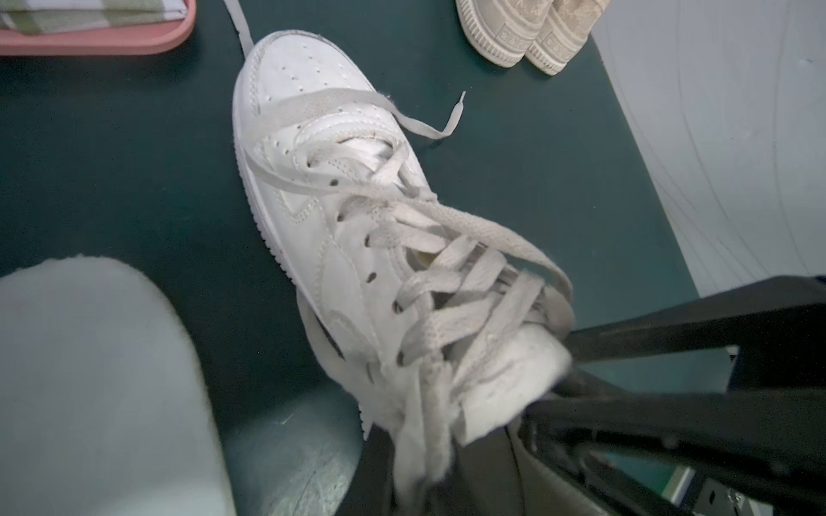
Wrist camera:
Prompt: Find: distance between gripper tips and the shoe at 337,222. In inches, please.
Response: 2.6 in

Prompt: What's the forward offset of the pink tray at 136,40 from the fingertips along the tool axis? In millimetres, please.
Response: 101 mm

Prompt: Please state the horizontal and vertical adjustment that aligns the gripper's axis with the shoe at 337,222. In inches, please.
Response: 1.0 in to the left, 2.0 in up

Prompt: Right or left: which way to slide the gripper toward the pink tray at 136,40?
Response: left

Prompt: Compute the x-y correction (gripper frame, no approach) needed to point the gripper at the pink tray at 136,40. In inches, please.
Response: 5.1 in to the left, 4.3 in up

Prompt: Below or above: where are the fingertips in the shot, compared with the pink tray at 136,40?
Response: below

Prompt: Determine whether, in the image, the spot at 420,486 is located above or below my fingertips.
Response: below

